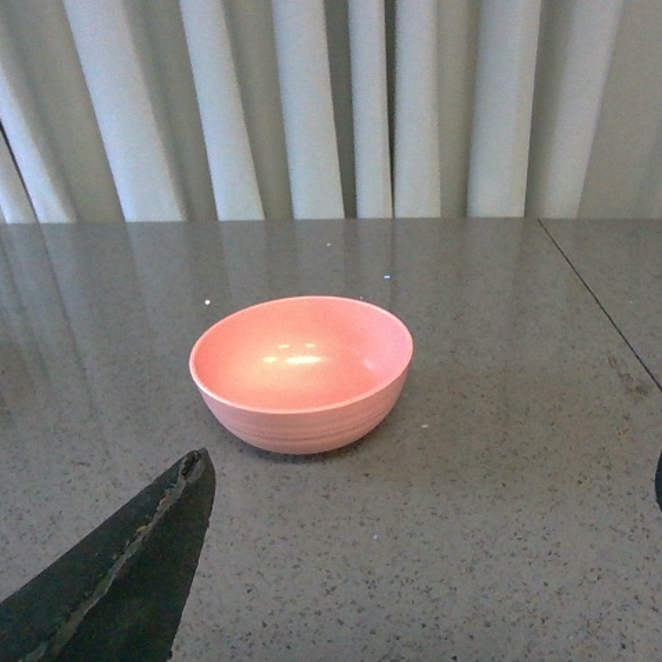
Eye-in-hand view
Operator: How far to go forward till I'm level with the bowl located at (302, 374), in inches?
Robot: 10 in
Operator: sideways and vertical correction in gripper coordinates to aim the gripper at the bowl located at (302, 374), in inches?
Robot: left by 2 in, down by 6 in
